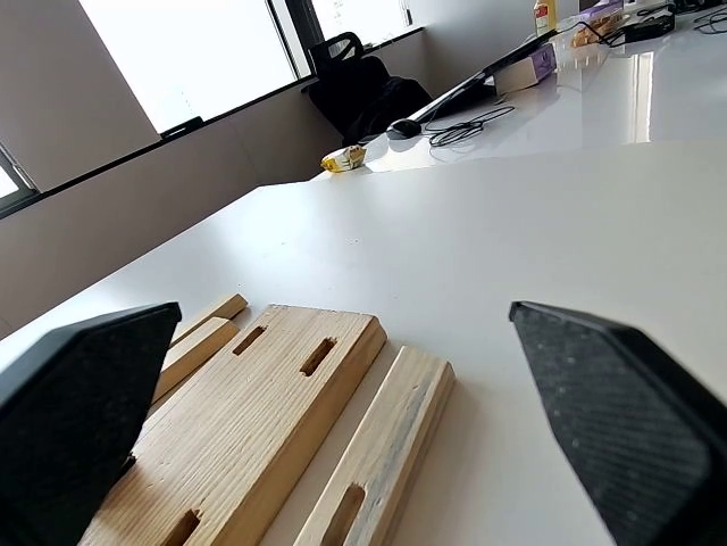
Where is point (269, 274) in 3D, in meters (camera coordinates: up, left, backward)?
(0.025, 0.113, -0.473)

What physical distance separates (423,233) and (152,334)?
14.23 inches

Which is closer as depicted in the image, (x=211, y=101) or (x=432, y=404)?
(x=432, y=404)

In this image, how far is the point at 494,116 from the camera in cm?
70.4

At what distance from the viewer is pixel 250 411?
234 millimetres

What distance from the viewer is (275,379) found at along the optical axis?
251 mm

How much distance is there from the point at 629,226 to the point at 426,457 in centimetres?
25.6

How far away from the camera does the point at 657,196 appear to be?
0.305 metres

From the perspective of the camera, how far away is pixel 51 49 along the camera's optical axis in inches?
44.90

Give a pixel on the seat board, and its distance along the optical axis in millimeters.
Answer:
[261, 397], 241 millimeters

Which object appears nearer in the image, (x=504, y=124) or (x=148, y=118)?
(x=504, y=124)

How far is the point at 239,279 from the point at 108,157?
1.199 m

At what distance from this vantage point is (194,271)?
59.7 cm

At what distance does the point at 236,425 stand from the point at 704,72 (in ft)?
2.518

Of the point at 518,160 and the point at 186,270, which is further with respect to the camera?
the point at 186,270

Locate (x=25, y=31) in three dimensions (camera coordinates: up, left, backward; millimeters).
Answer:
(862, 1076, -1083)

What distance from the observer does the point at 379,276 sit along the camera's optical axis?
0.365 meters

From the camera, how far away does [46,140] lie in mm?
1174
